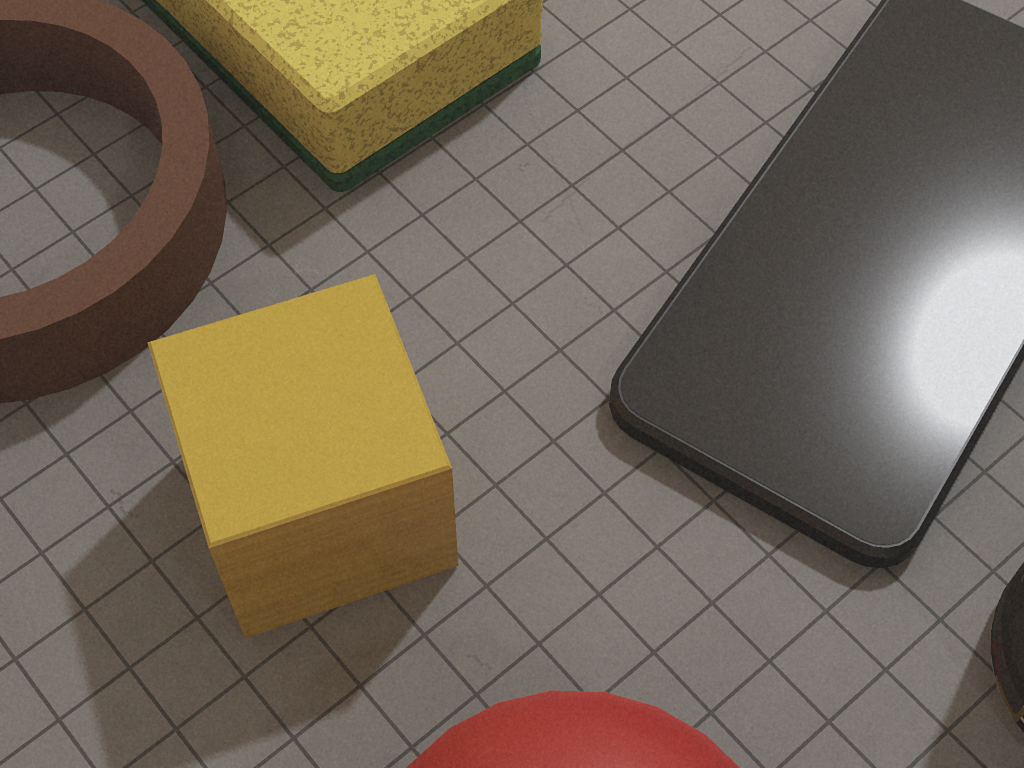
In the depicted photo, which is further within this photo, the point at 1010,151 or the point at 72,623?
the point at 1010,151

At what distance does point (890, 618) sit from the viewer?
0.987 feet

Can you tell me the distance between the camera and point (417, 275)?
34.1cm

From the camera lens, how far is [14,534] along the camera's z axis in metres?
0.309

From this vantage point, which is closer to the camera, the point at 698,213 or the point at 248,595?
the point at 248,595

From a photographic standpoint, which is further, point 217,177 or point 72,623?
point 217,177

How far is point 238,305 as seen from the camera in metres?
0.337

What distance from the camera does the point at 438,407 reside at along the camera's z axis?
324 millimetres

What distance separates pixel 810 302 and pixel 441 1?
0.344ft

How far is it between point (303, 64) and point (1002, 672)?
0.188 meters

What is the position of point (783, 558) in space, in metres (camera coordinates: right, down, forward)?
(0.054, 0.035, 0.307)

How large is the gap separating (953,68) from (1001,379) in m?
0.085

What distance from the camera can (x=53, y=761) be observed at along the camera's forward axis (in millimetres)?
286

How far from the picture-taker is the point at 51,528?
310 mm

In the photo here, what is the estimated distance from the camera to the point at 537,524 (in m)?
0.311

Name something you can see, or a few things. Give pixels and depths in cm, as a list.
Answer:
- cube [309, 453]: 26.9 cm

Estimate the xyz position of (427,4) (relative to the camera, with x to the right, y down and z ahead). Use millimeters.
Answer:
(-19, -84, 340)

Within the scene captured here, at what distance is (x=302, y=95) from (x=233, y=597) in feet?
0.370
